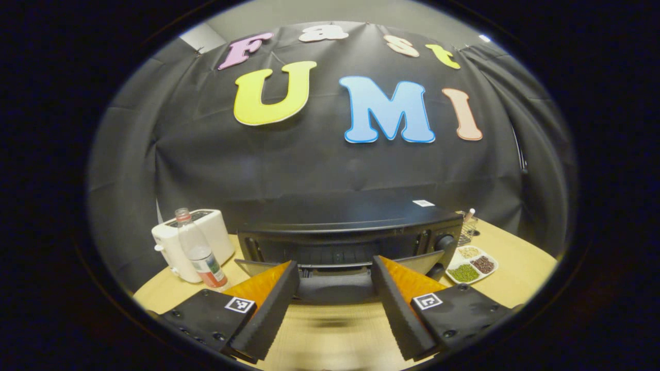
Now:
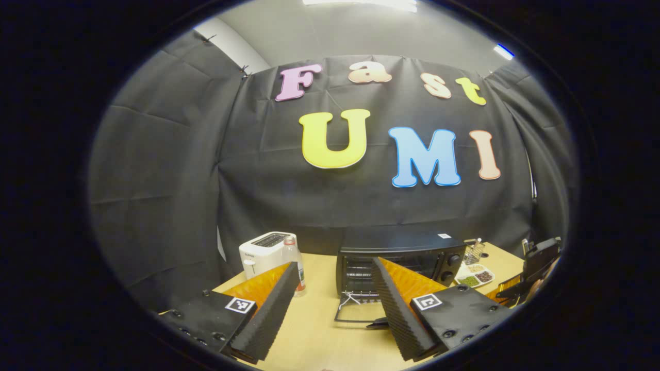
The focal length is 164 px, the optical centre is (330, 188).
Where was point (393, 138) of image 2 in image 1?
[345, 87]
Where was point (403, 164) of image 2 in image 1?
[358, 114]
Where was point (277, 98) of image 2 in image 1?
[220, 66]
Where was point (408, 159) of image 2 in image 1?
[365, 109]
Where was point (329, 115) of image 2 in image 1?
[268, 71]
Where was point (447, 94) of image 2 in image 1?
[415, 53]
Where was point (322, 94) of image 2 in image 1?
[266, 55]
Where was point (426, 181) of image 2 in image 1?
[390, 136]
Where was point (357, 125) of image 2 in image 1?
[299, 76]
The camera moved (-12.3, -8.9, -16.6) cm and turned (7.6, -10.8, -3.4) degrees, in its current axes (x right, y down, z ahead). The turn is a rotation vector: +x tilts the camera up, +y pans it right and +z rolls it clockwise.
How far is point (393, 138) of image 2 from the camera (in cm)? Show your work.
Same point in image 1: (345, 87)
Lens distortion: too large to triangulate
Depth by eye: about 72.4 cm
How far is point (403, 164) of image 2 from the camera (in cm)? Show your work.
Same point in image 1: (358, 114)
Lens distortion: too large to triangulate
Depth by eye: about 71.0 cm
